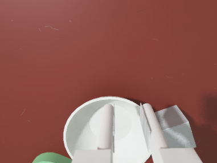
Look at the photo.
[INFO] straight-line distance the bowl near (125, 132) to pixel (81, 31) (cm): 15.9
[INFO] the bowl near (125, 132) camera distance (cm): 23.8
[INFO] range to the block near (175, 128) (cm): 18.9
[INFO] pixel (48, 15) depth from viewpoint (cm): 18.5
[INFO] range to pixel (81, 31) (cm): 19.0
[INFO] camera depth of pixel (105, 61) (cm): 20.3
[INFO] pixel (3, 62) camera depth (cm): 21.0
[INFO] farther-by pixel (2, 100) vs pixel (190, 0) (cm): 6.1
